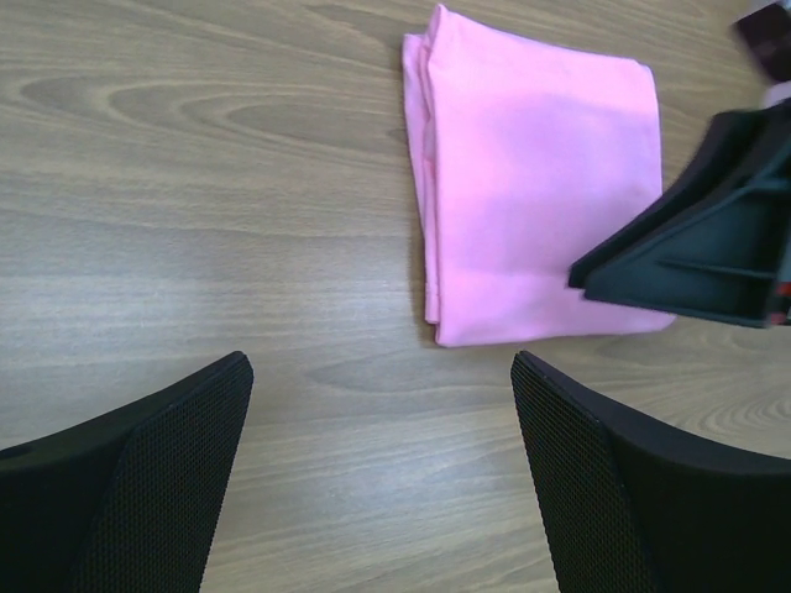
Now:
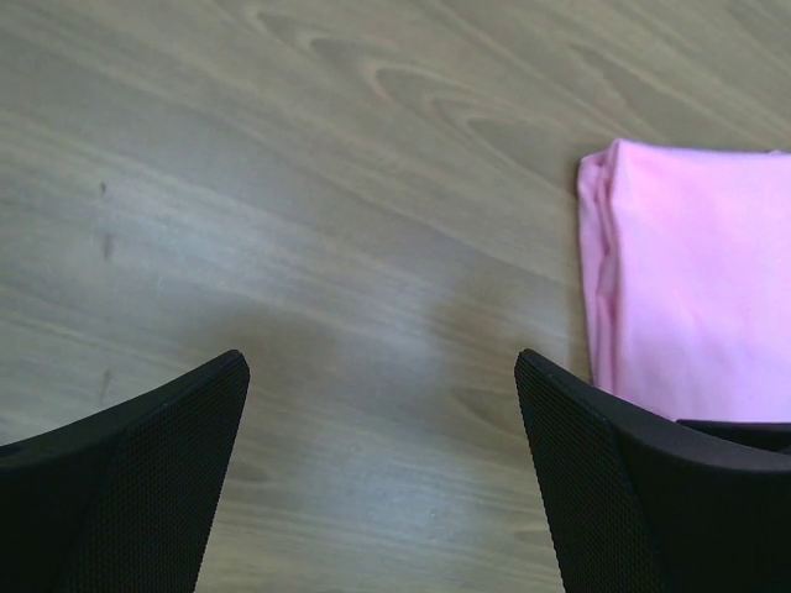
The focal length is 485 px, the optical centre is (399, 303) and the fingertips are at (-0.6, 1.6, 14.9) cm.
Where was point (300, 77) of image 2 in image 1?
[25, 129]
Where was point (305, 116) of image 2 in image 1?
[48, 168]
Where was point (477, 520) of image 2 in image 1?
[378, 483]
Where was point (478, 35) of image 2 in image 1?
[205, 26]
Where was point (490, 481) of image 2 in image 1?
[380, 442]
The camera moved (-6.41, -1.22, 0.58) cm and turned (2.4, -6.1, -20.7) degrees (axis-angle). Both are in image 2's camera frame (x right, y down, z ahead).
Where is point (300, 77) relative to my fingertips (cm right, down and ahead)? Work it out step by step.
In image 1: (25, 129)
Lens distortion: small
Corrected for the turn = (25, 129) rotated by (-2.4, 6.1, 20.7) degrees = (179, 60)
Parallax in x = 179 - 300 = -121 px
Pixels from centre = 179 - 399 = -220 px
Depth = (focal length * move right - pixels from centre * move ahead) / parallax = (485 * (-6.41) - (-220) * 0.58) / (-121) = (-3108.85 - (-127.6)) / (-121) = -2981.25 / (-121) = 24.6 cm
Right of the camera = (x - centre x) * depth / focal length = (300 - 399) * 24.6 / 485 = -5.0 cm
Down from the camera = (y - centre y) * depth / focal length = (77 - 303) * 24.6 / 485 = -11.5 cm
From the fingertips = (right, down, depth) - fingertips = (-5.0, -11.5, 24.6) - (-0.6, 1.6, 14.9) = (-4.4, -13.1, 9.7) cm
Between the fingers? no
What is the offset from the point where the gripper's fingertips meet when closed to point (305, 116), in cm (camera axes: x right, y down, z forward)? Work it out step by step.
In image 1: (48, 168)
Lens distortion: small
Corrected for the turn = (48, 168) rotated by (-2.4, 6.1, 20.7) degrees = (185, 99)
Parallax in x = 185 - 305 = -120 px
Pixels from centre = 185 - 399 = -214 px
Depth = (focal length * move right - pixels from centre * move ahead) / parallax = (485 * (-6.41) - (-214) * 0.58) / (-120) = (-3108.85 - (-124.12)) / (-120) = -2984.73 / (-120) = 24.9 cm
Right of the camera = (x - centre x) * depth / focal length = (305 - 399) * 24.9 / 485 = -4.8 cm
Down from the camera = (y - centre y) * depth / focal length = (116 - 303) * 24.9 / 485 = -9.6 cm
From the fingertips = (right, down, depth) - fingertips = (-4.8, -9.6, 24.9) - (-0.6, 1.6, 14.9) = (-4.2, -11.2, 10.0) cm
Between the fingers? no
